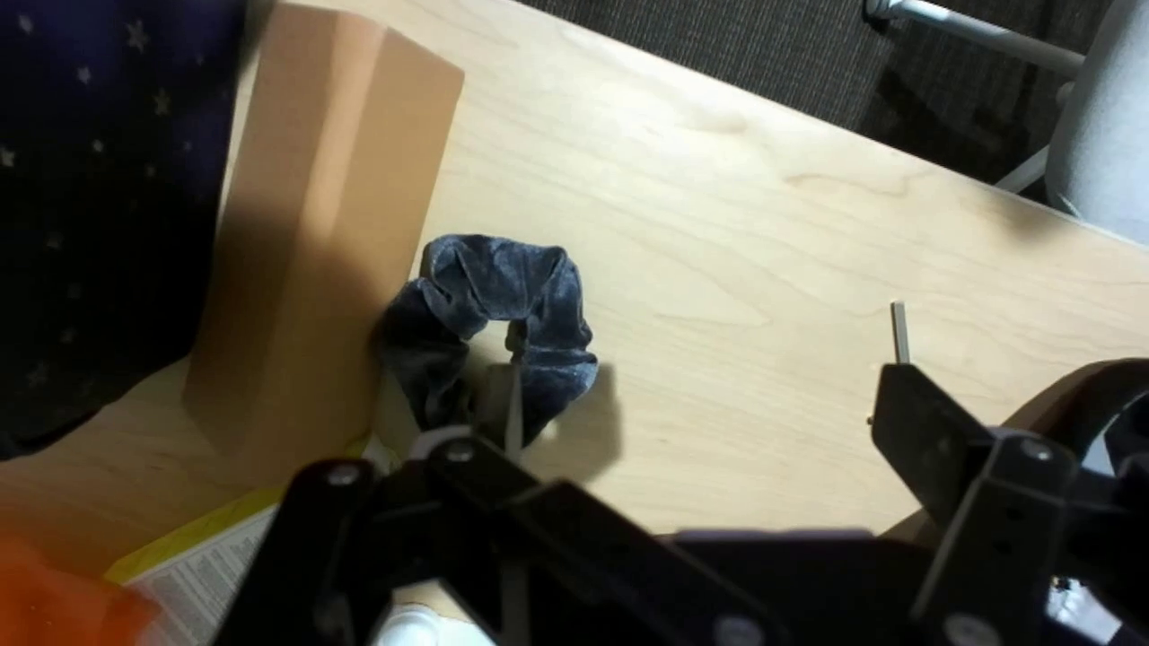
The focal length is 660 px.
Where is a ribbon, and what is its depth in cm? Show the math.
Position in the image: (502, 274)
Opposite edges: (378, 323), (590, 352)
Apparent size = √((590 − 378)² + (352 − 323)²) = 214 px
Physical size ≈ 8.7 cm
Depth = focal length × physical size ÷ apparent size = 660 × 8.7 ÷ 214 = 26.8 cm
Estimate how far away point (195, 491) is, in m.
0.29
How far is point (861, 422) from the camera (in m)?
0.32
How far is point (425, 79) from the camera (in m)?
0.23
